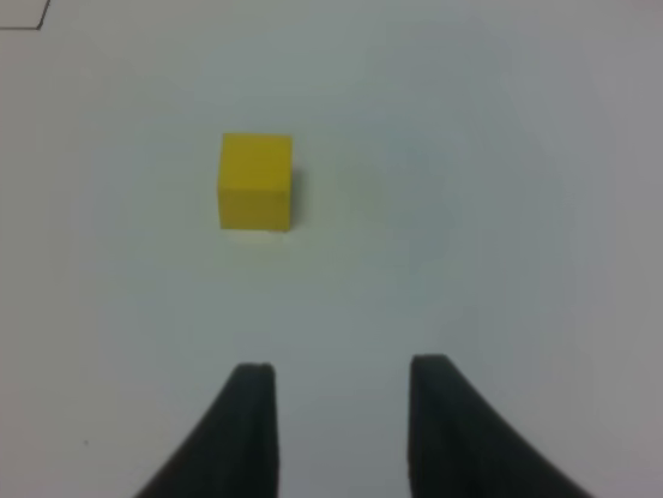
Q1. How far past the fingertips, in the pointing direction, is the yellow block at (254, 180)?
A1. 27.1 cm.

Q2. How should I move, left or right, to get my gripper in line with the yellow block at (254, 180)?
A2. Left.

